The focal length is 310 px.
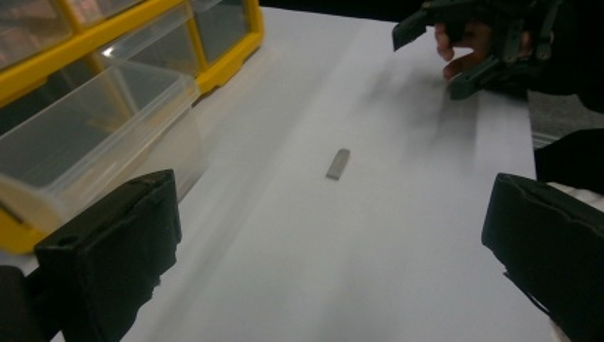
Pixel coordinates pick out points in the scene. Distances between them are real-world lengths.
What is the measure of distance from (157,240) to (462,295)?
20.5 cm

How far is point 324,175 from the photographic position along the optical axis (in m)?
0.285

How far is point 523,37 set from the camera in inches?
10.09

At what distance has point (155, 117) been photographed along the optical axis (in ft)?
0.639

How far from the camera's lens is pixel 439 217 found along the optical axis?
0.250 m

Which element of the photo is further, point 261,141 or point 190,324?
point 261,141

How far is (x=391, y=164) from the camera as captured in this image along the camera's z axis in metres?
0.292

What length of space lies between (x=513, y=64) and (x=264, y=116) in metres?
0.238

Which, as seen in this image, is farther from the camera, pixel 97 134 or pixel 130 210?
pixel 97 134

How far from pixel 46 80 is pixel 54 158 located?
0.064 metres

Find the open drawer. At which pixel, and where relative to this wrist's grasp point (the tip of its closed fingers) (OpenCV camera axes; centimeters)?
[84,134], offset (-17.3, -3.5, 11.7)

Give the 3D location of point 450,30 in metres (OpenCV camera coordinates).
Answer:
(0.152, -0.144, 0.314)

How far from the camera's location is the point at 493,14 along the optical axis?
0.284m

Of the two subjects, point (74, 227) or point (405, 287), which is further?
point (405, 287)

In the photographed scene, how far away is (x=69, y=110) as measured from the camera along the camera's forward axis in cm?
21.4

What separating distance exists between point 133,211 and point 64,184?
0.118m

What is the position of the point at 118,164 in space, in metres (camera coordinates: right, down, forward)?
(-0.105, -0.004, 0.176)

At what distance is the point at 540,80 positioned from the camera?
1.131 feet
